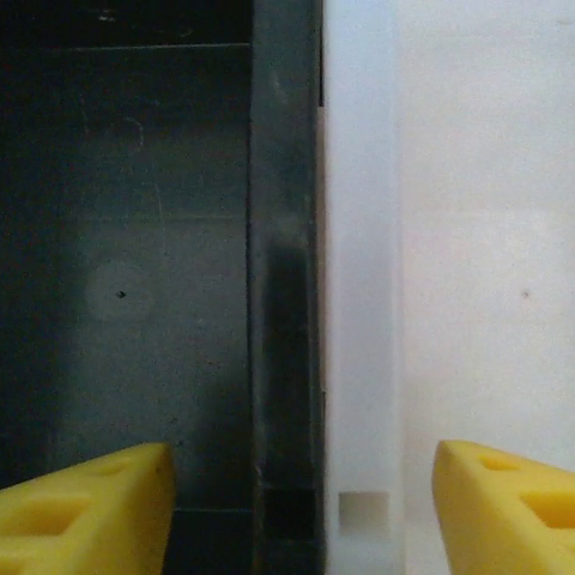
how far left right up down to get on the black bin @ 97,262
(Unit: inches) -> 2.4 inches left; 0.7 inches up
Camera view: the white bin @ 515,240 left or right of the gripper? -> right
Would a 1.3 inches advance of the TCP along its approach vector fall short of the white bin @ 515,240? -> yep
